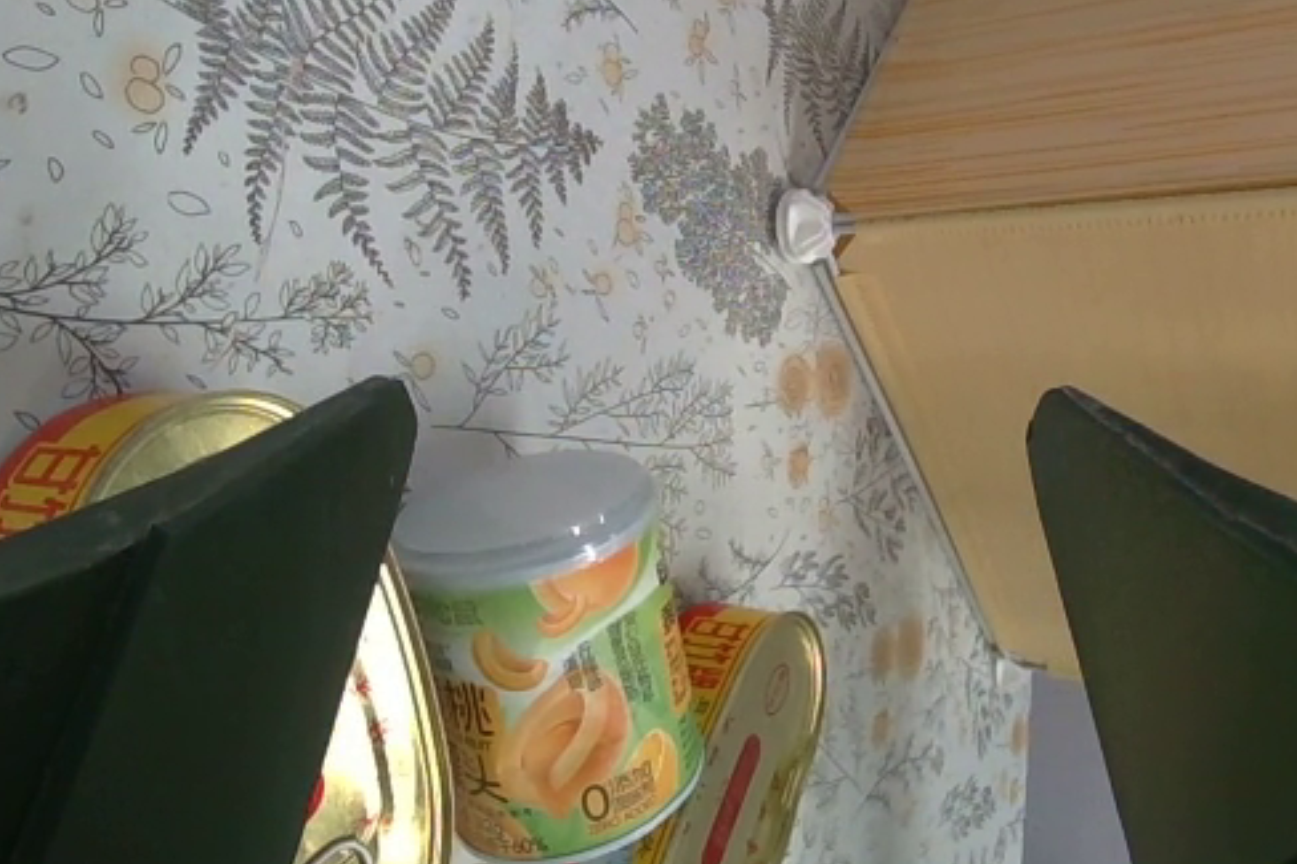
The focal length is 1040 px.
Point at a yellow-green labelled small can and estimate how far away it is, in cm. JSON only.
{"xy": [530, 559], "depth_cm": 25.1}
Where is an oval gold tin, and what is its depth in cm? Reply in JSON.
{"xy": [384, 796], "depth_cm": 23.9}
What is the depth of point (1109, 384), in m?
0.486
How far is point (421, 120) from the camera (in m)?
0.309
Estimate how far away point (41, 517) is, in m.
0.190
